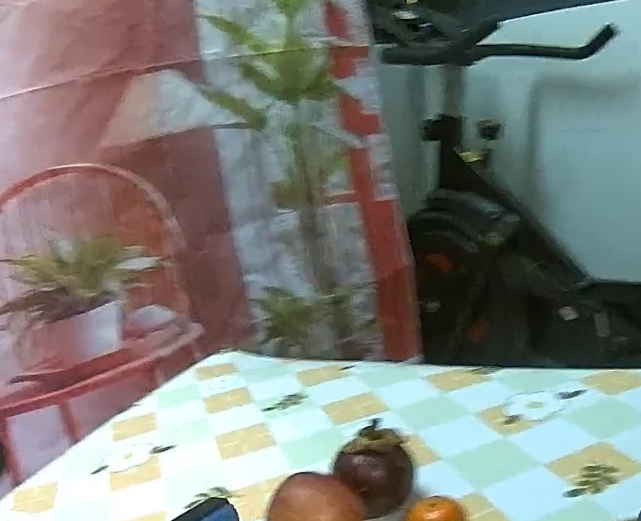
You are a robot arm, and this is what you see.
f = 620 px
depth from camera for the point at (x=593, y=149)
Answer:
1.33 meters.
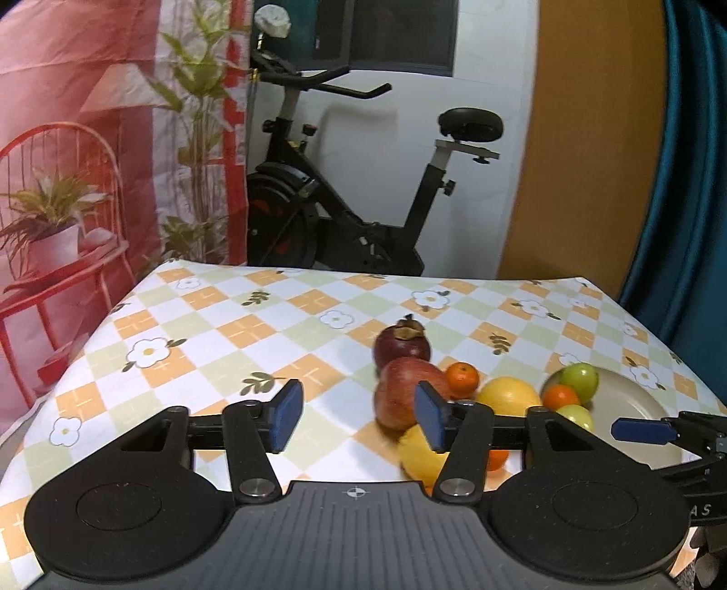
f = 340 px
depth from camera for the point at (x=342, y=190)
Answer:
1.38 meters.
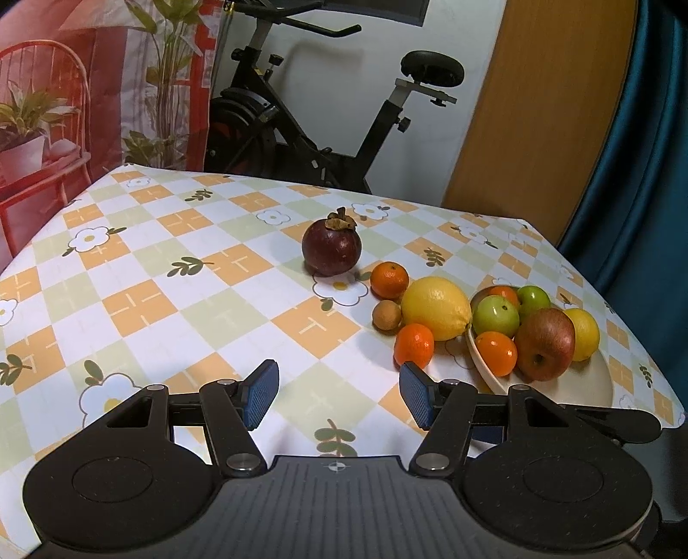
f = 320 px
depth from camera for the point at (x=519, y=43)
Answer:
0.43 meters.
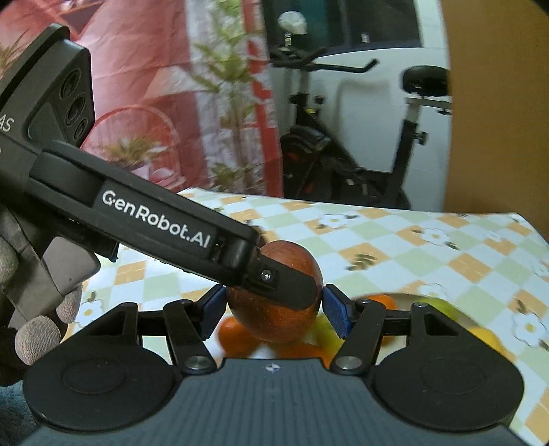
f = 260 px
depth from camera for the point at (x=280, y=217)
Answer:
0.47 meters.
